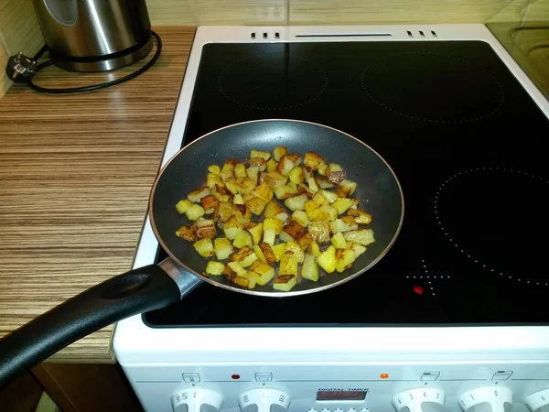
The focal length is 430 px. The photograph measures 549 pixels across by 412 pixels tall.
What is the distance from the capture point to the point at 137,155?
0.65 m

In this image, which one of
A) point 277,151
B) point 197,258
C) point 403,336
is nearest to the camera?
point 403,336

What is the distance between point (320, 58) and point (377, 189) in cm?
38

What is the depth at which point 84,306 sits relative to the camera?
1.26 feet

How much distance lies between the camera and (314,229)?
55 centimetres

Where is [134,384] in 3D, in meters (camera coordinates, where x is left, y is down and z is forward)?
(0.15, 0.20, 0.48)

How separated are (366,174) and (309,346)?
0.96 ft

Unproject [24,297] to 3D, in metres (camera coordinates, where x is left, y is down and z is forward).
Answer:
(0.27, 0.10, 0.47)

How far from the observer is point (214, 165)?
2.13 ft

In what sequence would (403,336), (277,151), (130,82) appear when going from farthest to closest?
(130,82) > (277,151) > (403,336)

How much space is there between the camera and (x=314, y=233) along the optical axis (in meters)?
0.55

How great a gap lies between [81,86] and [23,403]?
60 cm

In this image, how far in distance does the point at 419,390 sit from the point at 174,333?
0.27m

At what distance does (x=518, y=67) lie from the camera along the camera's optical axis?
841 millimetres

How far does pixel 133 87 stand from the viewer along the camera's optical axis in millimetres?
795

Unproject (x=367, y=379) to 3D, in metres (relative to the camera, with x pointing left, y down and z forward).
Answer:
(-0.10, 0.19, 0.47)

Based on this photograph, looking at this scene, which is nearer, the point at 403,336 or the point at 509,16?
the point at 403,336

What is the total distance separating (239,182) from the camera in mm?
611

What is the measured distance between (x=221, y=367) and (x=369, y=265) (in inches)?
7.5

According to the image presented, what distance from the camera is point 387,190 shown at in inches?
23.2

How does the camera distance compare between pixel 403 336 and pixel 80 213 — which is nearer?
pixel 403 336

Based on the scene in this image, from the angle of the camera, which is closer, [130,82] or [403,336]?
[403,336]

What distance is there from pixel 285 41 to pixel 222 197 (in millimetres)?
469
